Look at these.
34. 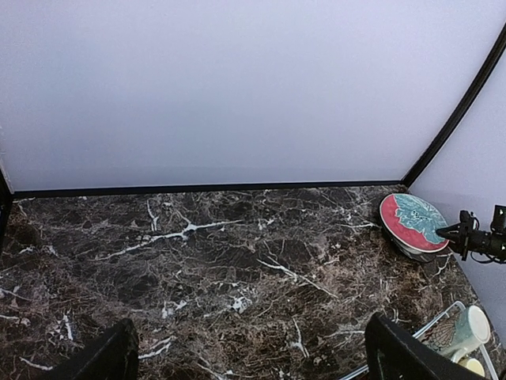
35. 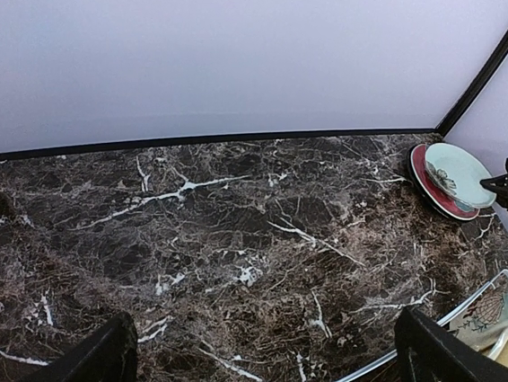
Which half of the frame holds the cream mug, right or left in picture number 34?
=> right
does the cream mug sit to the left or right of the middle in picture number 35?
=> right
